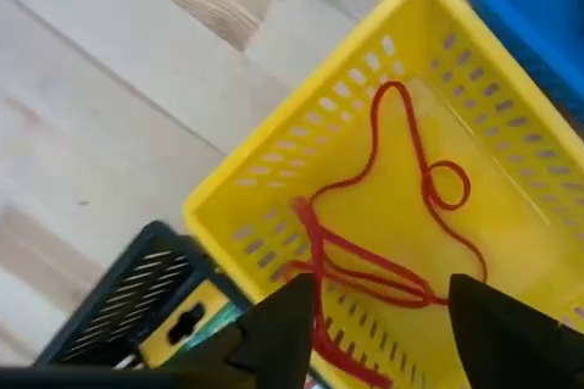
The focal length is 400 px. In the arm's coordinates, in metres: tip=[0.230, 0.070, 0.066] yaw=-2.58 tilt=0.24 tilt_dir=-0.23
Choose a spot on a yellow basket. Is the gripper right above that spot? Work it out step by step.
Yellow basket: pixel (260, 183)
Where the gripper would land: (397, 230)
Gap right in the image ≈ -0.054 m
Gap up in the image ≈ 0.023 m
Image right, in the arm's axes = (cos(yaw), sin(yaw)) = (cos(-2.58), sin(-2.58)) = (-0.846, -0.533)
Image up, in the arm's axes = (-sin(yaw), cos(yaw)) = (0.533, -0.846)
Move = gap right * image right + gap up * image up = -0.054 * (-0.846, -0.533) + 0.023 * (0.533, -0.846) = (0.058, 0.009) m
Target = tip + move = (0.230, 0.070) + (0.058, 0.009) = (0.288, 0.079) m
Length of the move = sqrt(0.058^2 + 0.009^2) = 0.059 m
Lined up (within 0.02 m)? 0.059 >= 0.02, so no
